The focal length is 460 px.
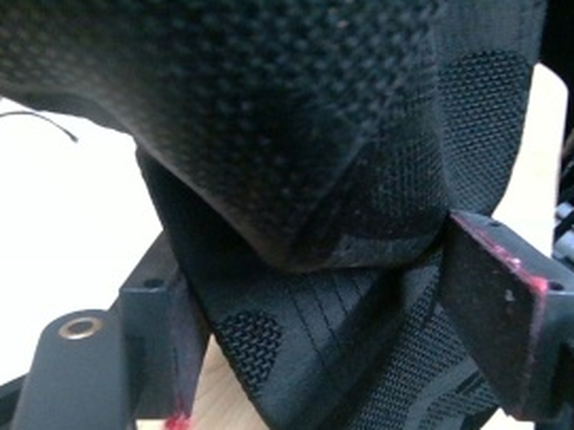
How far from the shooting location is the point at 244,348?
112 mm

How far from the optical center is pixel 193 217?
3.34 inches

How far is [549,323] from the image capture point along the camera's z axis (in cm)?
6.9

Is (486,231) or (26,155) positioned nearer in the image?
(486,231)

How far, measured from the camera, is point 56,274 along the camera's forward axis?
0.694 feet

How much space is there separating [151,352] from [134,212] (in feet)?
0.676

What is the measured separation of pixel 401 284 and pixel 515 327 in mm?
47

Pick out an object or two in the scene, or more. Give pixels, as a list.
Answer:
- cap (314, 100)

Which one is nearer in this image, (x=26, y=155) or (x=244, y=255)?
(x=244, y=255)

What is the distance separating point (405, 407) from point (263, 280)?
0.073 m

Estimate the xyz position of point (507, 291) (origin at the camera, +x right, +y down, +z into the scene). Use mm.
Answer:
(37, 13, 77)

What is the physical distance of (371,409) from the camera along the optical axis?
0.137m

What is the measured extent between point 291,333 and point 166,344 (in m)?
0.051

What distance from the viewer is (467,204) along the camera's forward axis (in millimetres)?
105

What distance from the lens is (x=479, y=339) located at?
3.39 inches

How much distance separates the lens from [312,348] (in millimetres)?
125

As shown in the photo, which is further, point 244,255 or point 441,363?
point 441,363

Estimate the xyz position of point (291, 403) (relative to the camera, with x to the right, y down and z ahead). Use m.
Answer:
(0.001, 0.052, 0.125)
